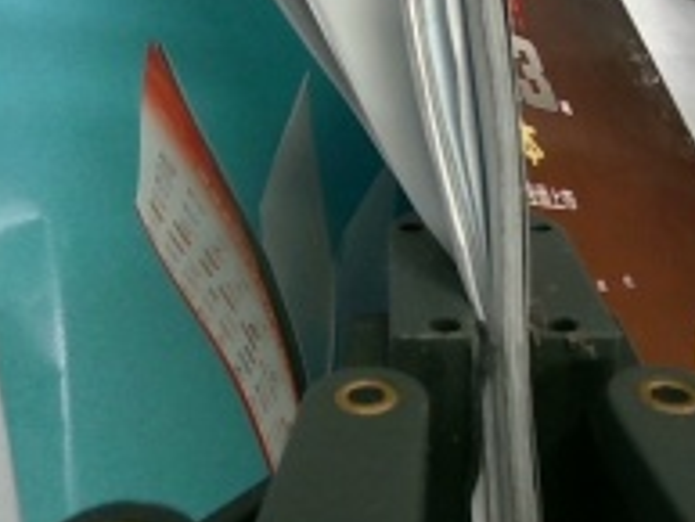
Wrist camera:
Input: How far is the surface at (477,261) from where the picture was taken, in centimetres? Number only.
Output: 8.9
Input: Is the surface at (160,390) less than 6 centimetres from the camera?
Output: no
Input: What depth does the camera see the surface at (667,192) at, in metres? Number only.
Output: 0.225
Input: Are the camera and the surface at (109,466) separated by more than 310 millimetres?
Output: no
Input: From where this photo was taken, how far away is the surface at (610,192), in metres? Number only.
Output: 0.211
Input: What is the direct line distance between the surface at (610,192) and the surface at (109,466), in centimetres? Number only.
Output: 14.7
